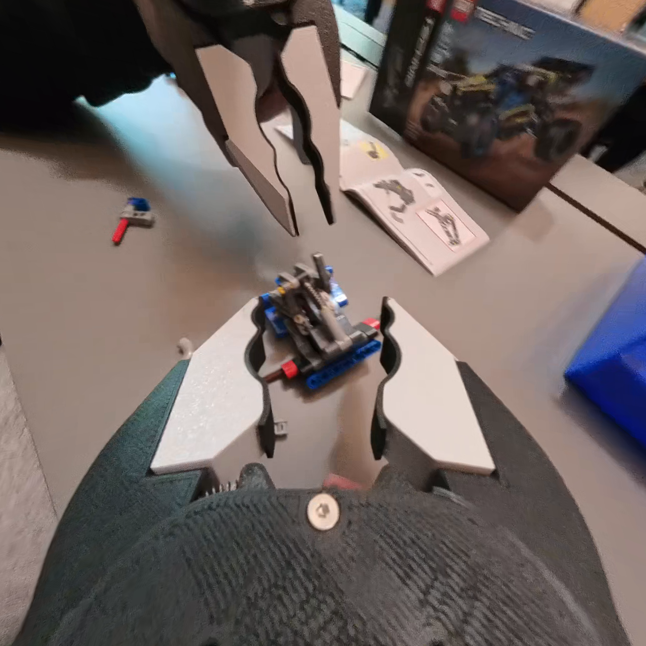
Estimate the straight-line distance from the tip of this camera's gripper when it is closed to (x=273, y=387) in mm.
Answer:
68

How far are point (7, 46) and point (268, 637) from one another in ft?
1.21

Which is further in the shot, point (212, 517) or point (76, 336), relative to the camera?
point (76, 336)

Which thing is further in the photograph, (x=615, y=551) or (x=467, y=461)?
(x=615, y=551)

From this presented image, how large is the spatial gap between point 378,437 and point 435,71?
0.40 metres

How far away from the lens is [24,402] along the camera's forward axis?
0.15m

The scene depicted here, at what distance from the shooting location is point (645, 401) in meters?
0.17

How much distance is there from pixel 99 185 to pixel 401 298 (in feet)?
0.92

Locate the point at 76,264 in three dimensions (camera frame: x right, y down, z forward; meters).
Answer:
(-0.176, -0.042, 0.194)

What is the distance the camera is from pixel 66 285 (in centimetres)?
18.5

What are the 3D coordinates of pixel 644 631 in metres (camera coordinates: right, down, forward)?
(0.171, 0.164, 0.144)

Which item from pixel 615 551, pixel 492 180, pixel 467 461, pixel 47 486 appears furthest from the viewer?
pixel 492 180

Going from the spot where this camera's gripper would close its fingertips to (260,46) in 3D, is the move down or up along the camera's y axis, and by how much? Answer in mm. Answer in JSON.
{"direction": "up", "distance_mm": 152}

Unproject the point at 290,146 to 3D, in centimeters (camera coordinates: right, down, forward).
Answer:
(-3.8, -20.8, 32.0)

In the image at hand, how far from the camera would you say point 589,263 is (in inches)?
12.11

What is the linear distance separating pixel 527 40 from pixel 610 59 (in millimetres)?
70

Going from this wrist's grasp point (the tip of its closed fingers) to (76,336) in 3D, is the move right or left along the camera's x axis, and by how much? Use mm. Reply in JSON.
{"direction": "left", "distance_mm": 154}

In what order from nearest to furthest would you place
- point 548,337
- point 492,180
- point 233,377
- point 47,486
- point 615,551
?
point 233,377
point 47,486
point 615,551
point 548,337
point 492,180

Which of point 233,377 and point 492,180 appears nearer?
point 233,377

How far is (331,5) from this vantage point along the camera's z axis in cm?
15.1

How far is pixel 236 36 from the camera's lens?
14.9 cm

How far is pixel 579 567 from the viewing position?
46mm

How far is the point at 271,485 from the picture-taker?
0.06m

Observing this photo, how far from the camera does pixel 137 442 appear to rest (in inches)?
2.56

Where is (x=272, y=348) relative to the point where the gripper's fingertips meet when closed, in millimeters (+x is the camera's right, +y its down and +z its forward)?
(-35, 32, 36)

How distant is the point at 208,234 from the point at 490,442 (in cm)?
23.8

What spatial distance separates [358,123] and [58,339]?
41.7cm
